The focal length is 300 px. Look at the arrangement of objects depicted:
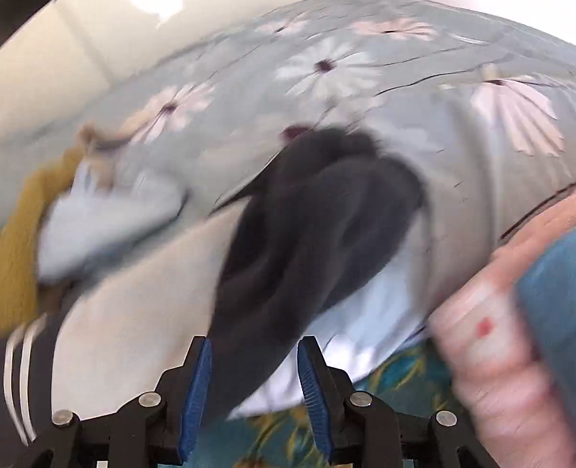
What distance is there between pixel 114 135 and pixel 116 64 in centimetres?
89.9

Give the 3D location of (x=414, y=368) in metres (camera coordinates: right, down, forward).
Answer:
(0.083, 0.082, 0.163)

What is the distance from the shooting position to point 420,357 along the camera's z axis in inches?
6.55

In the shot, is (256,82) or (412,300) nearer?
(412,300)

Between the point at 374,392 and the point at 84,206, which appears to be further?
the point at 84,206

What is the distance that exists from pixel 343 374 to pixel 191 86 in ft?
1.555

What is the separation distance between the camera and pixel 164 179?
25.7 cm

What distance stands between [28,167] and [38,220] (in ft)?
1.973

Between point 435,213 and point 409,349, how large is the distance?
8.8 cm

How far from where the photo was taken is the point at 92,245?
0.223m

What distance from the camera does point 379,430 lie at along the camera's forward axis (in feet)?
0.198

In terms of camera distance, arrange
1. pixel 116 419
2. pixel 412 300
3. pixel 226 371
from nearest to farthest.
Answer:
pixel 116 419
pixel 226 371
pixel 412 300

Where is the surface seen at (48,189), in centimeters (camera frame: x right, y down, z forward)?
(-27.3, -6.1, 25.7)

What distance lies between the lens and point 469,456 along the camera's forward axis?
4.9 cm

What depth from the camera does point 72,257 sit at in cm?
21.9

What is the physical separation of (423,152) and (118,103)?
0.577 metres

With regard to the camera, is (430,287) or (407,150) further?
(407,150)

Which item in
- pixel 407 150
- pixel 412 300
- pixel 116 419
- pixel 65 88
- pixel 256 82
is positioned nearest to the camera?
pixel 116 419

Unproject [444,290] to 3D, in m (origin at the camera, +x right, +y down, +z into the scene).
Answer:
(0.092, 0.030, 0.153)

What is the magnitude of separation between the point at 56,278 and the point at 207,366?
22.9 cm

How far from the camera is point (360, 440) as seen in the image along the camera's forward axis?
0.063 m

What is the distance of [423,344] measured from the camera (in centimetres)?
17.1

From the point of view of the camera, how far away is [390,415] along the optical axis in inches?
2.60
